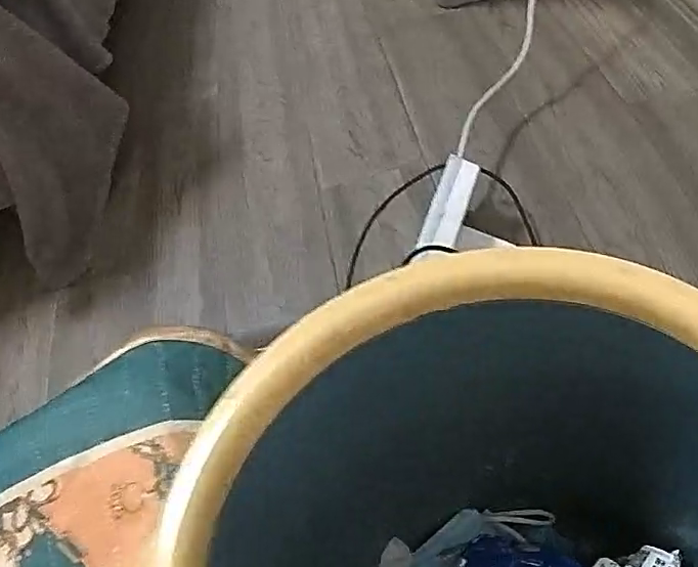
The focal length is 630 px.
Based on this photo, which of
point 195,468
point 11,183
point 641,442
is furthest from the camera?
point 11,183

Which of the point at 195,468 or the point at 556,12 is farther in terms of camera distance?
the point at 556,12

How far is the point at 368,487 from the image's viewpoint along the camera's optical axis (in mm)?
300

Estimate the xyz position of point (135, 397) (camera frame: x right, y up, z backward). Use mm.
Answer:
(-107, -52, -296)

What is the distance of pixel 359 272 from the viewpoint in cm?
61.2

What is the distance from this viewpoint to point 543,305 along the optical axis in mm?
240

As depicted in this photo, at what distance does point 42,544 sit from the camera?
264 millimetres

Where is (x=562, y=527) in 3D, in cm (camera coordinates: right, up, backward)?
(14.1, -16.0, -37.8)

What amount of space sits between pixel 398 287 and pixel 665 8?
71.0cm

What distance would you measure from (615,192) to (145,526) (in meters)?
0.518

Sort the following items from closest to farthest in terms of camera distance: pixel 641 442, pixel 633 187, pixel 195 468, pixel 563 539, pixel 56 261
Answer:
1. pixel 195 468
2. pixel 641 442
3. pixel 563 539
4. pixel 633 187
5. pixel 56 261

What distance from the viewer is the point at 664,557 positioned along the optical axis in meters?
0.299

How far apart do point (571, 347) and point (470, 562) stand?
0.174 m

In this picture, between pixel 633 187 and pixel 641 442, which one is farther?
pixel 633 187

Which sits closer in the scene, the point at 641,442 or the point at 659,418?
the point at 659,418

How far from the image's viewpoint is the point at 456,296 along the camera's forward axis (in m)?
0.245

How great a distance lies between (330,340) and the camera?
0.801ft

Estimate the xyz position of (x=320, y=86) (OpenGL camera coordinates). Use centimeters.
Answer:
(-4.2, 26.6, -82.0)

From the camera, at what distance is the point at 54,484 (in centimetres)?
27.8

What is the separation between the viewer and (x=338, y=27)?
907 mm

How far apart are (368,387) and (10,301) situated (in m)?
0.705

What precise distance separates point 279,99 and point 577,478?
653 mm

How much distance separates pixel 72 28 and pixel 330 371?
784 millimetres
